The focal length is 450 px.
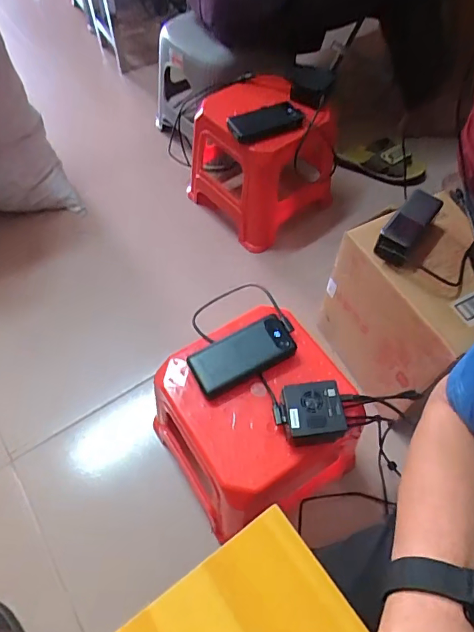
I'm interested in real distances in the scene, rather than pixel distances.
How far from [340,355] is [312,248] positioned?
35.4 centimetres

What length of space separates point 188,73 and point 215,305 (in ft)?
1.975

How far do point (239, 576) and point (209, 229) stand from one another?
1.200 m

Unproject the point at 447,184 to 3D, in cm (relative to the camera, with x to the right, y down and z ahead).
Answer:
(55.1, -34.3, 116.8)

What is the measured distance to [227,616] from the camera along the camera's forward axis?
32.2cm

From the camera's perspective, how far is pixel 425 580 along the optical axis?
0.953 ft

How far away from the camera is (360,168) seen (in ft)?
3.705

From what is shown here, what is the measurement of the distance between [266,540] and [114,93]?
135.2cm

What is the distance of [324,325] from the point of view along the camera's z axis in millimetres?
931

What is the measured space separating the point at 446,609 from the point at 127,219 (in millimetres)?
1505

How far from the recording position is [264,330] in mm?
668

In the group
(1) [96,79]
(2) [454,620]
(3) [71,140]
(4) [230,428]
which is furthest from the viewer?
(3) [71,140]

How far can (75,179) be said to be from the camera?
1.639 metres

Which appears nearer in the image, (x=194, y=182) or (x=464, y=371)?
(x=464, y=371)

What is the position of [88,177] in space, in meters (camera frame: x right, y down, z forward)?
(-0.534, -0.498, 1.605)

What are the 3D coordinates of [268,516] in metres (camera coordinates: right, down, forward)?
(0.026, 0.162, 0.361)

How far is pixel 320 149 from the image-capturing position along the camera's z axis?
1027 millimetres

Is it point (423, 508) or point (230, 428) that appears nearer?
point (423, 508)

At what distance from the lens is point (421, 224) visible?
0.719 m

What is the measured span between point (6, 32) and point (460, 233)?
1520 millimetres

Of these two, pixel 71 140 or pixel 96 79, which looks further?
pixel 71 140

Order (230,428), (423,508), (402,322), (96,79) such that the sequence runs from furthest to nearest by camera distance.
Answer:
1. (96,79)
2. (402,322)
3. (230,428)
4. (423,508)

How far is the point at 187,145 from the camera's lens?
3.667 feet
